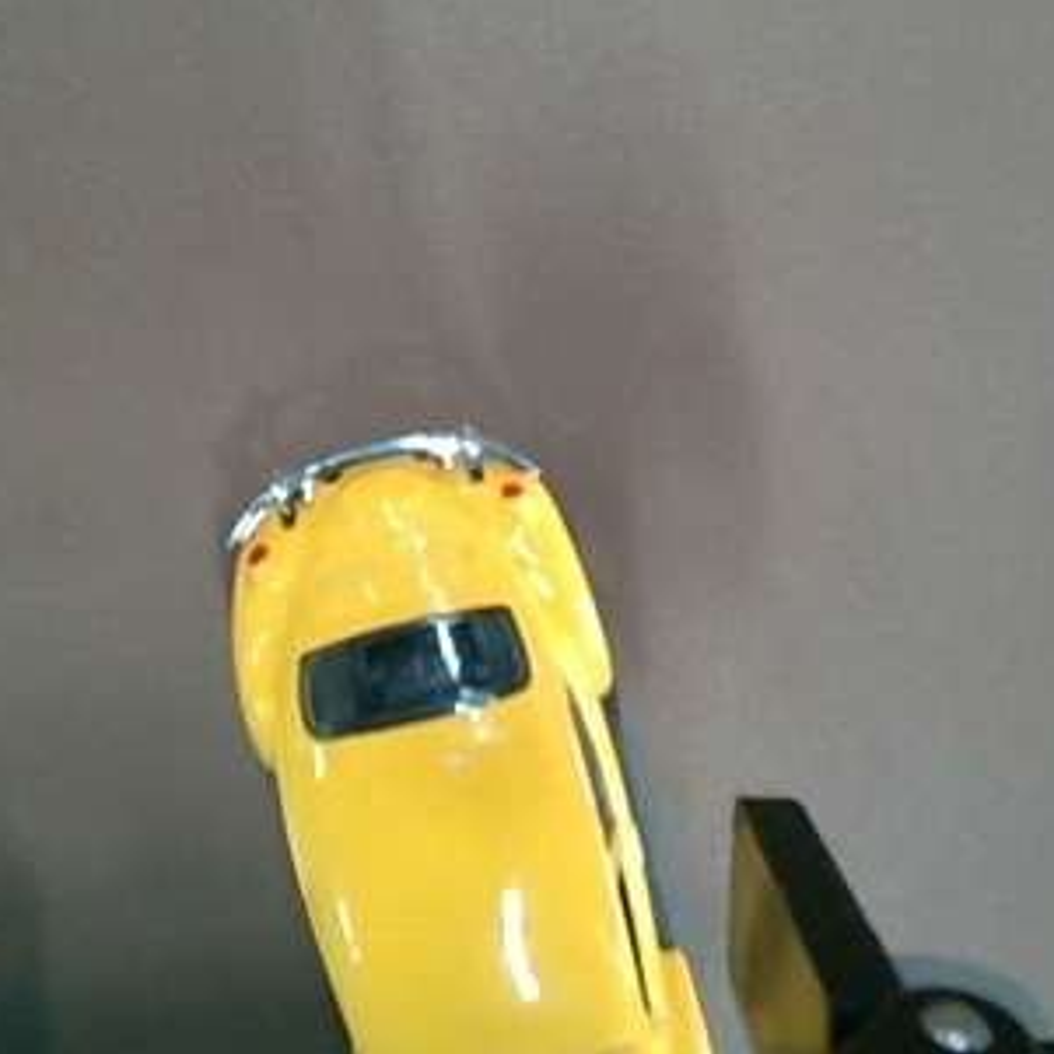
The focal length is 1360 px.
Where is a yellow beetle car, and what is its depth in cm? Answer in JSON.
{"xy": [421, 670], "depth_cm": 15.6}
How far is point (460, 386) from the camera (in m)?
0.183
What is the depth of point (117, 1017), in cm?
18.9
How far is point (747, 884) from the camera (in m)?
0.138
